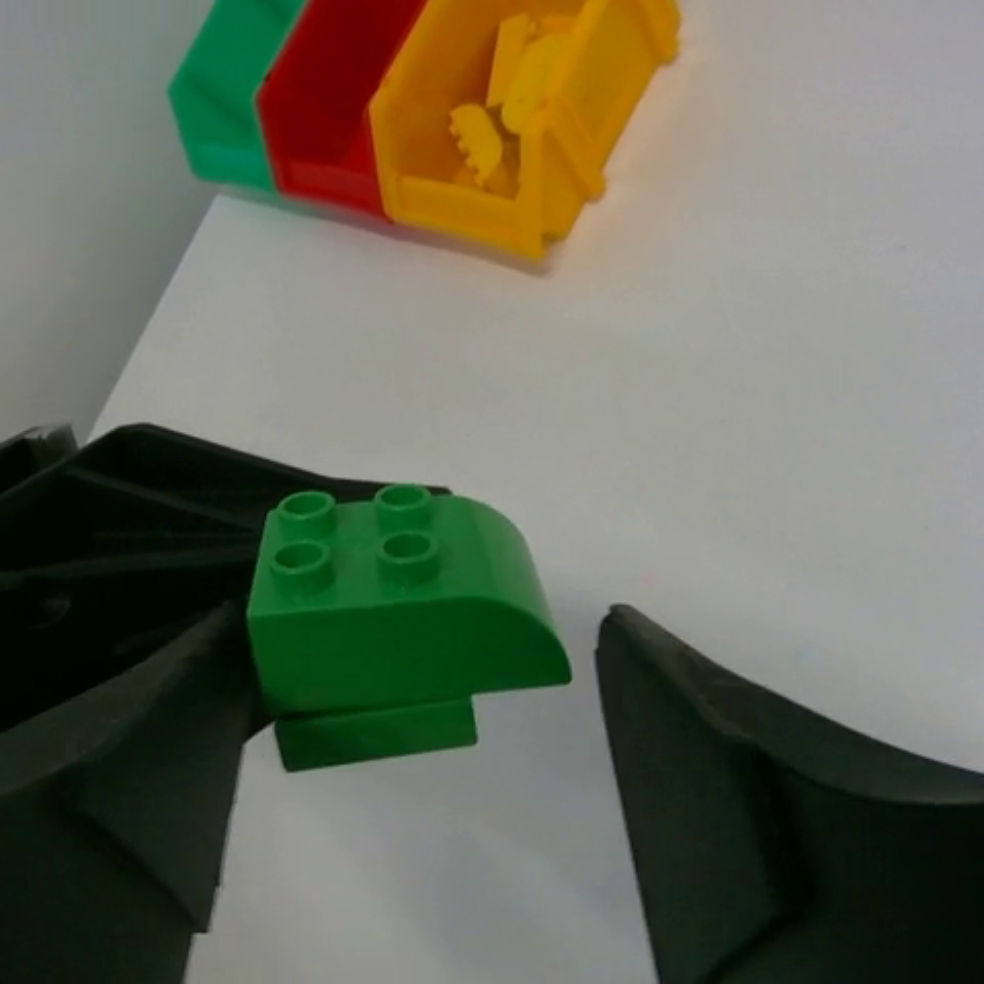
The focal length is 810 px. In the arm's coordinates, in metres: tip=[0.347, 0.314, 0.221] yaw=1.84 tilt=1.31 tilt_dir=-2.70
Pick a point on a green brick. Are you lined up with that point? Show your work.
Green brick: at (396, 603)
Going straight down, the gripper lands at: (425, 623)
Gap right in the image ≈ 0.013 m (measured in the arm's xy plane; from this camera angle, the point appears left of the landing spot)
Gap up in the image ≈ -0.005 m (measured in the arm's xy plane; from this camera angle, the point appears above the landing spot)
Image right, in the arm's axes = (cos(yaw), sin(yaw)) = (cos(1.84), sin(1.84)) = (-0.266, 0.964)
Image up, in the arm's axes = (-sin(yaw), cos(yaw)) = (-0.964, -0.266)
Move = gap right · image right + gap up · image up = 0.013 · (-0.266, 0.964) + (-0.005) · (-0.964, -0.266) = (0.001, 0.014) m
Target = tip + move = (0.347, 0.314) + (0.001, 0.014) = (0.348, 0.328) m
Distance to move = √(0.001² + 0.014²) = 0.014 m
Lined up (within 0.02 m)? 0.014 < 0.02, so yes
